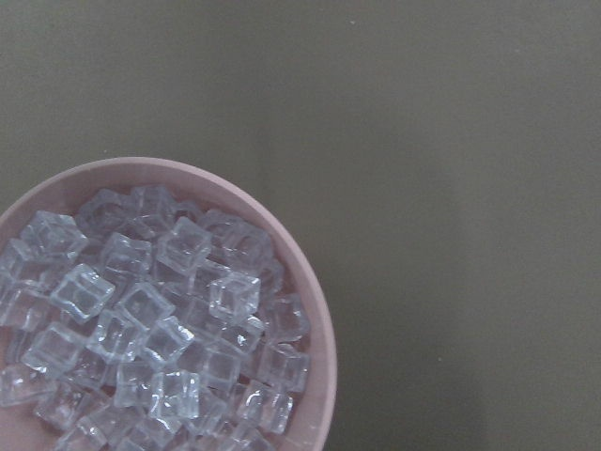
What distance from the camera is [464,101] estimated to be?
29.8 centimetres

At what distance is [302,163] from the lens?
1.011ft

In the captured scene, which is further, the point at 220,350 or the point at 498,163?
the point at 498,163

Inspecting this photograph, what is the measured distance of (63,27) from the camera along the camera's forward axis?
335 millimetres

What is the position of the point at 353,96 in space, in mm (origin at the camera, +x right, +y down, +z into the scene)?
(37, -93, 307)

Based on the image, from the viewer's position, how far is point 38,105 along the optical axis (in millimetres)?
333

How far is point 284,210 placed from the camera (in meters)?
0.31

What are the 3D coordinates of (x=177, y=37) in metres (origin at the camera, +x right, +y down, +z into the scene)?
(-0.092, -0.142, 0.324)

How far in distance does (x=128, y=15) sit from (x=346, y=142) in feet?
0.63

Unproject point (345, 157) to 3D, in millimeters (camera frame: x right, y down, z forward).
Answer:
(31, -49, 305)

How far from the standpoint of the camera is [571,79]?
29.1 centimetres

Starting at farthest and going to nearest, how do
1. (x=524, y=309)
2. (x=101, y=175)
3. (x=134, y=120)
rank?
(x=134, y=120), (x=524, y=309), (x=101, y=175)

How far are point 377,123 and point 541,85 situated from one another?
0.365 feet

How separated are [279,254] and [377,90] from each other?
13.9 centimetres

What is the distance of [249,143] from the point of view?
313mm

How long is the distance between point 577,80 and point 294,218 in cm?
21.1

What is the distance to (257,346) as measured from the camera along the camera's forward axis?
0.835 feet

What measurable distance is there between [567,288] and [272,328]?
0.19 meters

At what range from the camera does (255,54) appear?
31.7 cm

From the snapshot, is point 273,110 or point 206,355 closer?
point 206,355

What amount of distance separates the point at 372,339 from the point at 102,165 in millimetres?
198

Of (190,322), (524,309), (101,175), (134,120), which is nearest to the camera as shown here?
(101,175)
